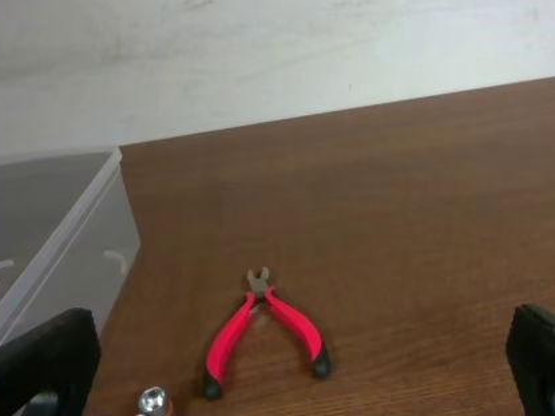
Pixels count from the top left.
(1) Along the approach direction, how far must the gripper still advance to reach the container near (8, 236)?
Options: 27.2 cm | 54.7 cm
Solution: 27.2 cm
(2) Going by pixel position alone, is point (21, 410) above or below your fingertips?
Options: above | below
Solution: below
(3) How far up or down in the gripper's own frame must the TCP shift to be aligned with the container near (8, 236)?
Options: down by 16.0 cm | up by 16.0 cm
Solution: down by 16.0 cm
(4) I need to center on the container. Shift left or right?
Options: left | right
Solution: left
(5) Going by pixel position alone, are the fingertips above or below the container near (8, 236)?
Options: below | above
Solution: below
